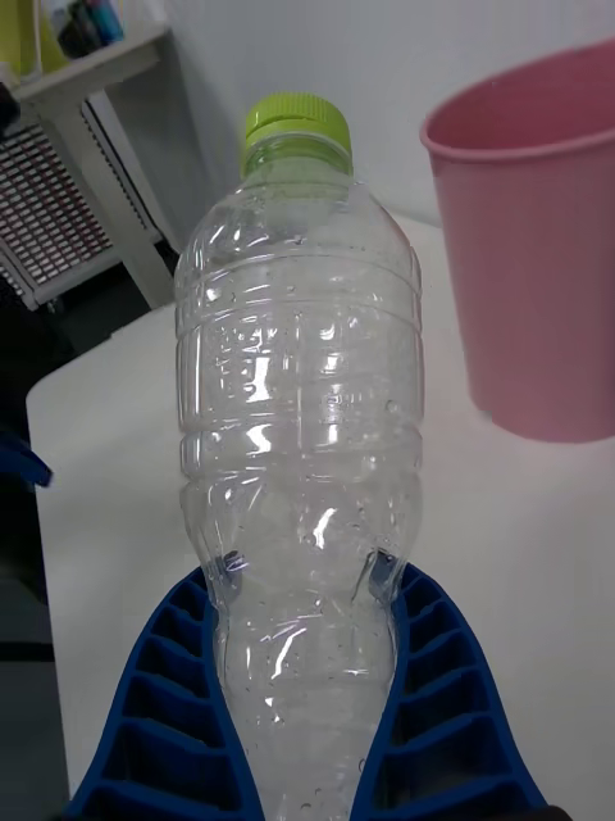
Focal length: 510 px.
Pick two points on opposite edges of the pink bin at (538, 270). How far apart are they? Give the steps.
Actual size ≈ 25.9 cm
Edges: (517, 67), (517, 434)
Apparent size = 434 - 67 = 367 px
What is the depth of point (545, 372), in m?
0.339
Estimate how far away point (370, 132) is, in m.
0.709
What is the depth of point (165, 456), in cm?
52.1
